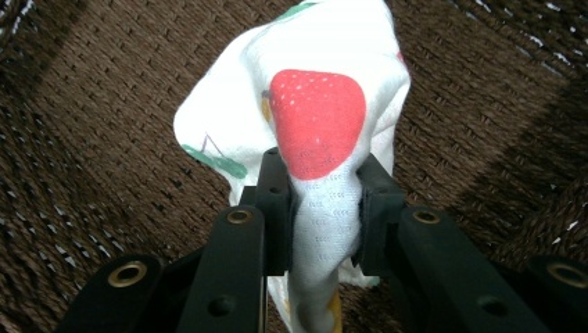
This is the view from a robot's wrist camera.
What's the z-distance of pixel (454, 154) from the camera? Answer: 18.3 centimetres.
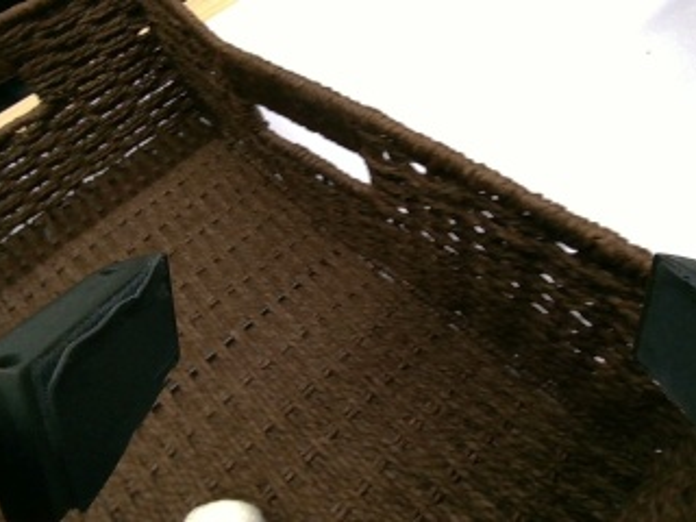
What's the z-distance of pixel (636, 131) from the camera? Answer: 28.6 centimetres.
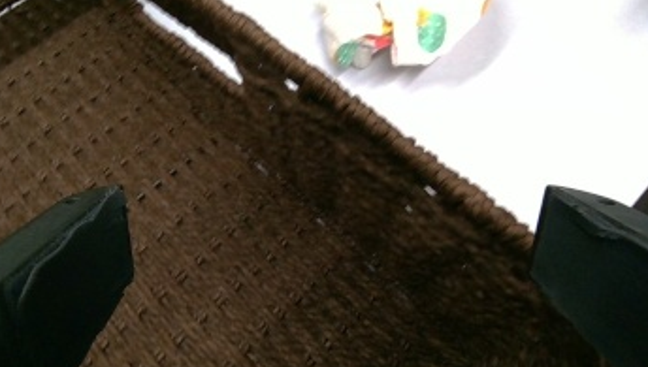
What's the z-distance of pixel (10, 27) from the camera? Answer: 27.5 centimetres.
